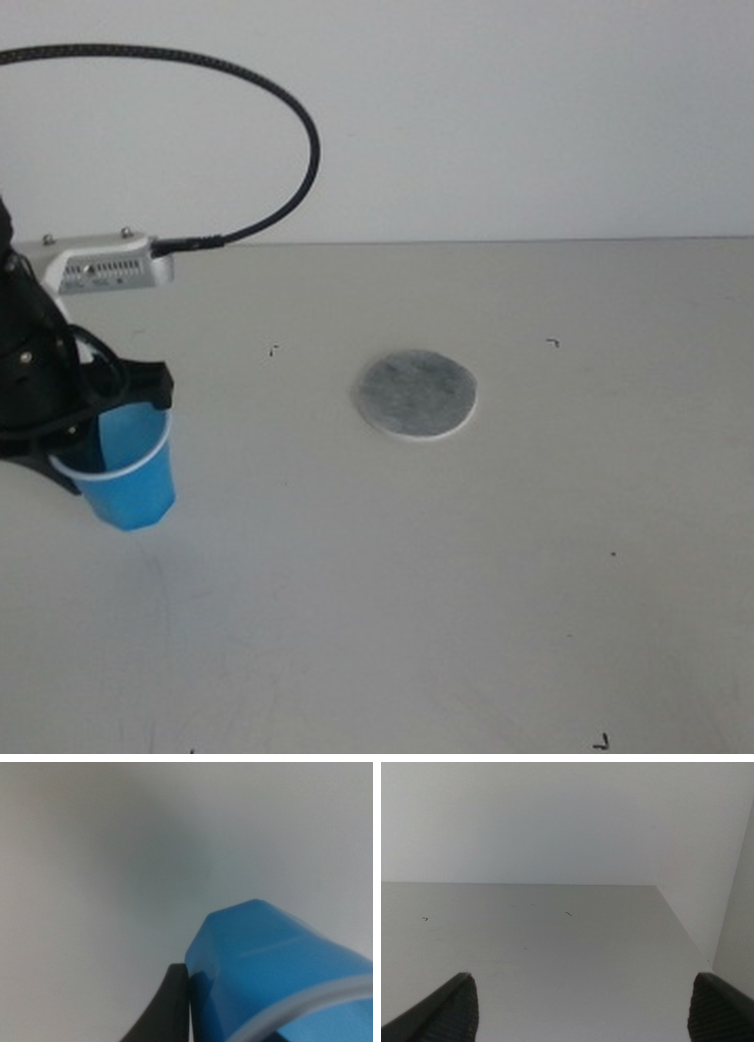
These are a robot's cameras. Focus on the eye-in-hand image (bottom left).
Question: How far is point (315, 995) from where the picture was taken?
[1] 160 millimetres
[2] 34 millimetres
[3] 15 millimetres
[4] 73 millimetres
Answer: [1] 160 millimetres

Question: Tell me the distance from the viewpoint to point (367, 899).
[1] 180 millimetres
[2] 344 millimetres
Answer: [1] 180 millimetres

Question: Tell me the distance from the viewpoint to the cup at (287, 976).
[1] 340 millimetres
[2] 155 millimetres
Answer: [2] 155 millimetres

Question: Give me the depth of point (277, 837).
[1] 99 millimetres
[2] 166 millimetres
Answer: [2] 166 millimetres

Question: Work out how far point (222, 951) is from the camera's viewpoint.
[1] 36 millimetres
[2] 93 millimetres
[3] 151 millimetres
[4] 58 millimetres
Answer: [3] 151 millimetres

